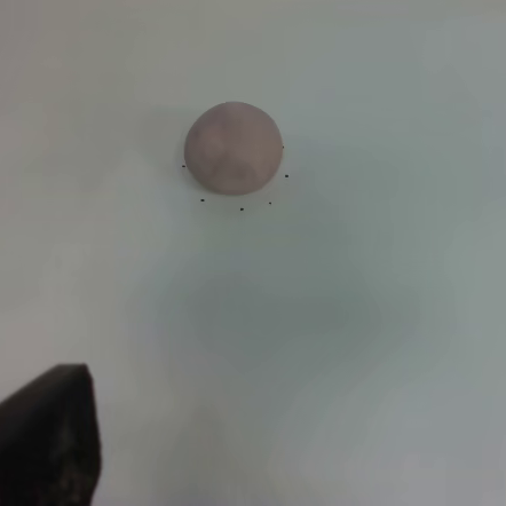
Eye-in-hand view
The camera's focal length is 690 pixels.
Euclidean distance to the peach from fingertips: 38 centimeters
